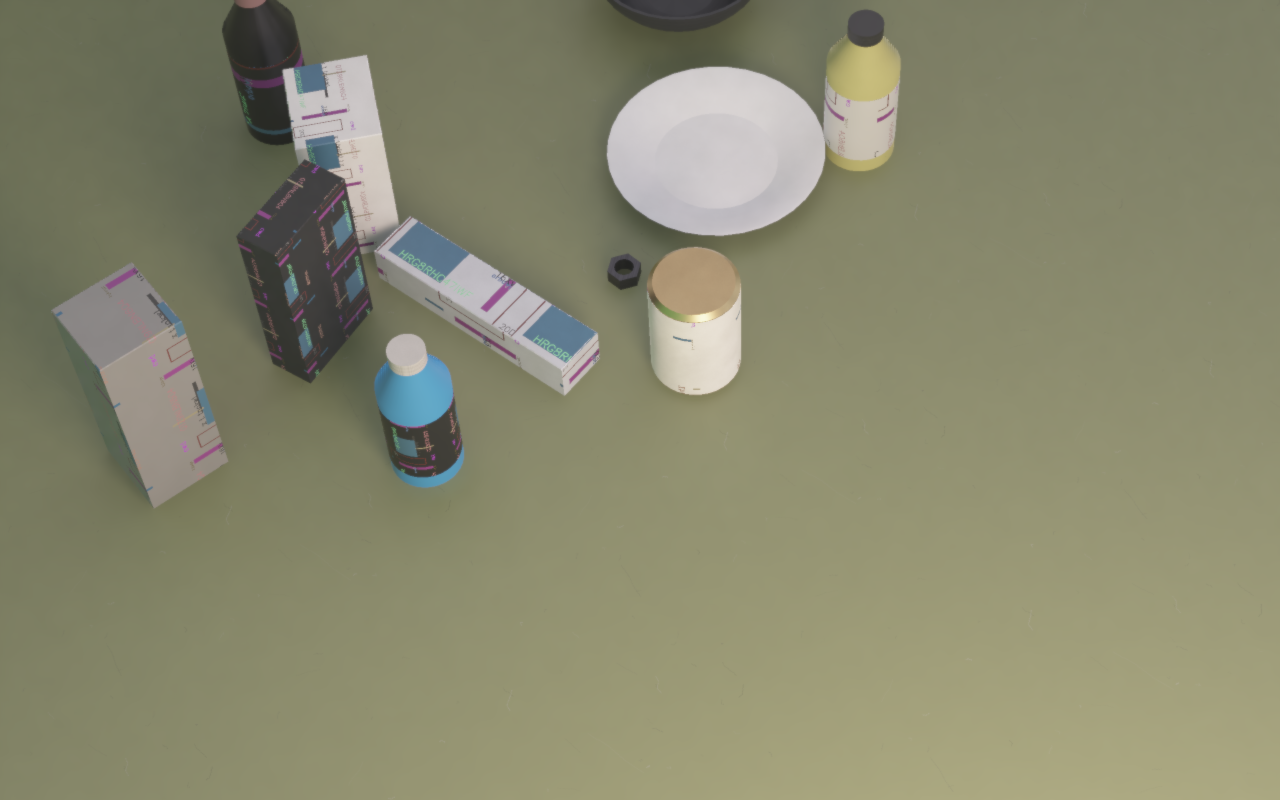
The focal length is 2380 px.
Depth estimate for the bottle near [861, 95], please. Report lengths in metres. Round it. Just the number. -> 2.0
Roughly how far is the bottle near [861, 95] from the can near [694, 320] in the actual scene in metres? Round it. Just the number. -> 0.3
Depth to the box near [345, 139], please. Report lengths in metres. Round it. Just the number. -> 1.9
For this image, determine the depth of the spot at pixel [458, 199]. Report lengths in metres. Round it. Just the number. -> 2.1
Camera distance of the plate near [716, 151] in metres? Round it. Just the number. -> 2.1
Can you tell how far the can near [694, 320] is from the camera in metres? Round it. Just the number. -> 1.9
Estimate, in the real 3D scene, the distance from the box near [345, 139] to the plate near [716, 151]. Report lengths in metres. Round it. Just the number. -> 0.3
